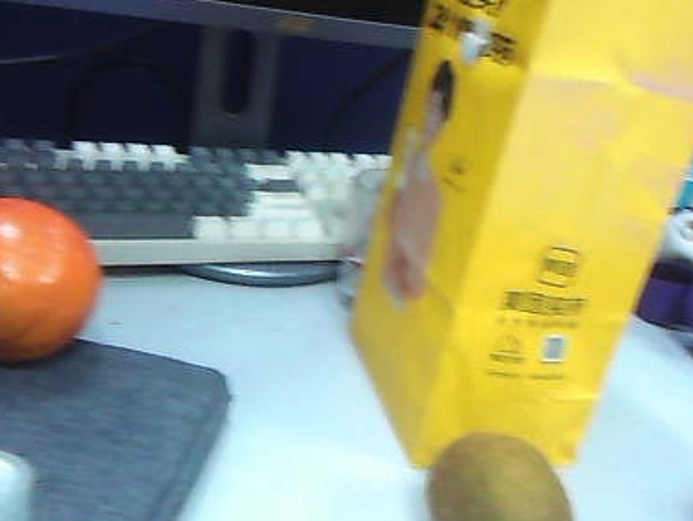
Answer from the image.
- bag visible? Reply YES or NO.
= YES.
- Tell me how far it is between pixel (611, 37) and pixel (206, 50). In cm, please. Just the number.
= 37.0
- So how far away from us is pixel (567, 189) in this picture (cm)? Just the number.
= 37.4
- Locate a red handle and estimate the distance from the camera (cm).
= Red handle not visible.
